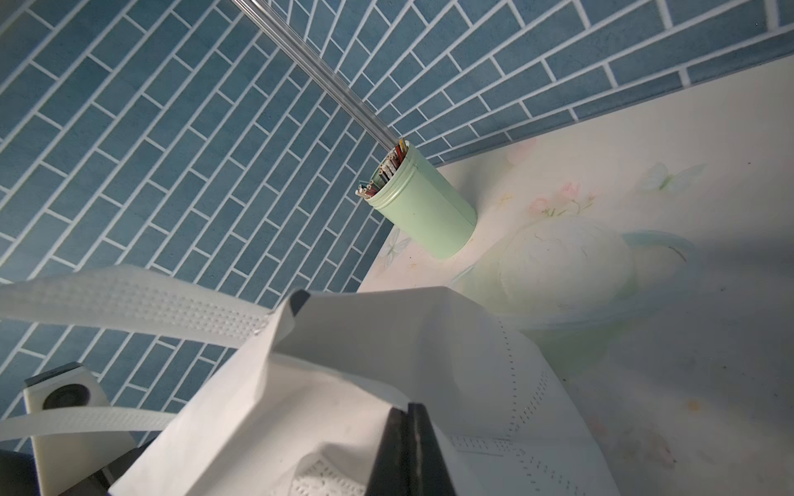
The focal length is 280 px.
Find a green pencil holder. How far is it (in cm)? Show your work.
Pixel: (417, 200)
Edge pixels: (393, 176), (469, 238)
Apparent size = √((469 − 393)² + (238 − 176)²) = 98 px
Physical size ≈ 15.7 cm
Distance from the camera = focal length × physical size / apparent size = 280 × 15.7 / 98 = 44.9 cm
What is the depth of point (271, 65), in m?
0.635
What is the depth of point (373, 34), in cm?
51.1
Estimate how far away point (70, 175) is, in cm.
49.9
